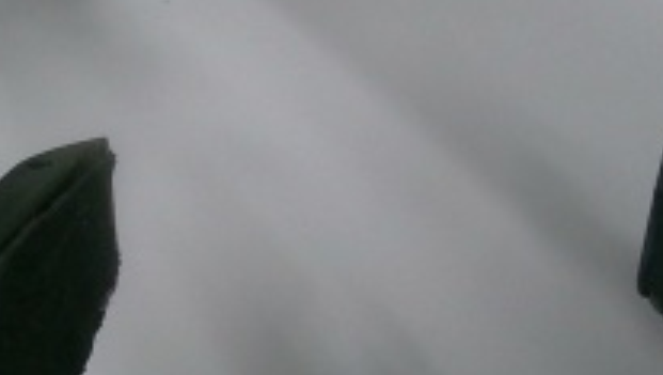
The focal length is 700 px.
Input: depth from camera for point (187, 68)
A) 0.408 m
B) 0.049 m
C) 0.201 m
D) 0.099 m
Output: C
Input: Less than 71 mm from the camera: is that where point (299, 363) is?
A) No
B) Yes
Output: A
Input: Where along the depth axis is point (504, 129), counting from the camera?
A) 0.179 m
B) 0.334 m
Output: A
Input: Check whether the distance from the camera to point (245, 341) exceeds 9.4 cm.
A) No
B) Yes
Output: B
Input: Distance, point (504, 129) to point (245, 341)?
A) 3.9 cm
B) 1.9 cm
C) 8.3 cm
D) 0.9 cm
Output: C
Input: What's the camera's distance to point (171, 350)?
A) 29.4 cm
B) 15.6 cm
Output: B
